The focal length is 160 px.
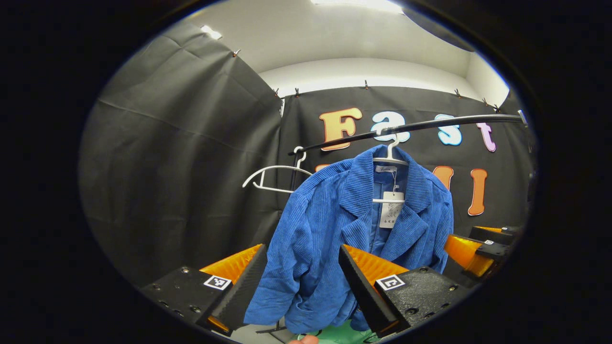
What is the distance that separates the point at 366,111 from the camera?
2.838 feet

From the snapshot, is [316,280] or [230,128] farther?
[230,128]

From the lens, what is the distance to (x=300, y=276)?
0.273m

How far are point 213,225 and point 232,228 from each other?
12.0 centimetres

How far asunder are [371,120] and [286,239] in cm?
89.7

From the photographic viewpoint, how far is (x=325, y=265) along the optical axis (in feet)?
0.865

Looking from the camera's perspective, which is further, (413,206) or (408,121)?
(408,121)

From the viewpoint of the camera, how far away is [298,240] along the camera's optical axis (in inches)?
10.47

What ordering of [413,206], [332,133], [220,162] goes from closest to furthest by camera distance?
[413,206]
[220,162]
[332,133]

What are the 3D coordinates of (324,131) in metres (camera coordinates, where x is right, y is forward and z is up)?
(0.127, 0.972, 0.321)

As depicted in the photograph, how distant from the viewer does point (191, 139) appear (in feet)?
1.642

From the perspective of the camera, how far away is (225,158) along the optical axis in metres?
0.690

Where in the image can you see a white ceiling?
[334,34]

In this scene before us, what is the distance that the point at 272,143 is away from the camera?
1.067 metres

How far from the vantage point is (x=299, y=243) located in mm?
265

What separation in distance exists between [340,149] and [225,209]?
736 millimetres

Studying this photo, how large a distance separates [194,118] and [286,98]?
3.027 feet

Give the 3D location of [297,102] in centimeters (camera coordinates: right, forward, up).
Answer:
(-6.7, 113.8, 67.0)
